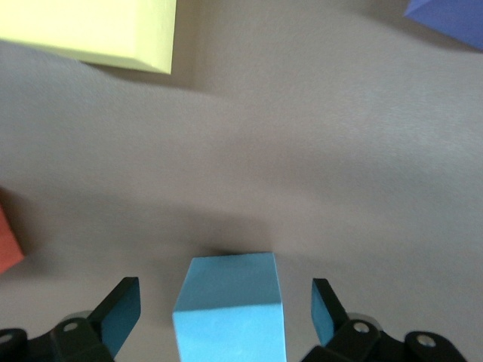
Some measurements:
Sideways direction for the yellow block at (118, 33) to reach alignment with the gripper, in image terms: right.
Shifting the orange block at (10, 252) onto where the light blue block at (229, 309) is means going, along the camera's axes, 15.7 cm right, 2.0 cm down and 4.8 cm back.
the yellow block at (118, 33) is the destination; in depth from the camera, the orange block at (10, 252) goes closer
